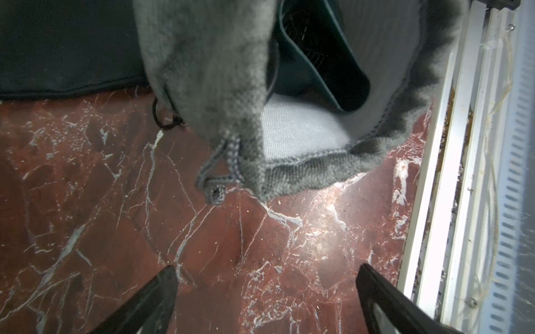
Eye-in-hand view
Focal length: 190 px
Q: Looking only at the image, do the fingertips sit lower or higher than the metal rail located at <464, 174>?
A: lower
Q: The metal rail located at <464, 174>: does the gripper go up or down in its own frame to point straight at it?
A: down
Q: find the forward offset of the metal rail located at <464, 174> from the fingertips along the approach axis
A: 14.3 cm
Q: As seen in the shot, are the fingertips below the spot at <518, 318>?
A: no
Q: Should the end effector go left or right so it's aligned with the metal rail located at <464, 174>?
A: right
